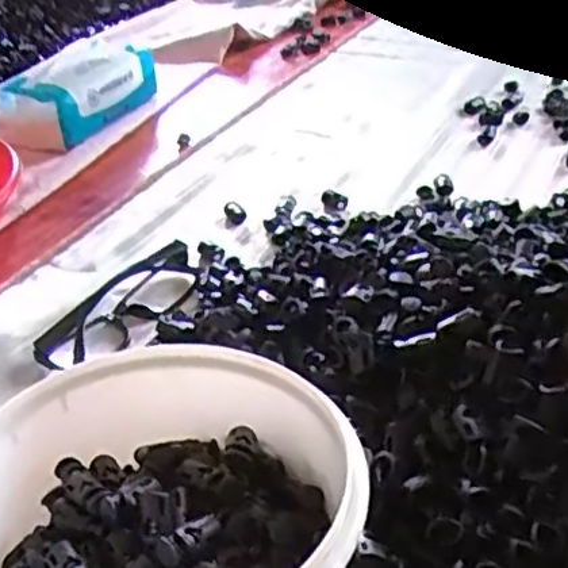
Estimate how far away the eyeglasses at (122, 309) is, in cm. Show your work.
Edge pixels: (35, 361), (187, 247)
Actual size ≈ 12.2 cm
Apparent size = sqrt((187 - 35)^2 + (361 - 247)^2) = 190 px
Focal length ≈ 800 px
Distance = focal length * actual size / apparent size = 800 * 12.2 / 190 = 51.4 cm
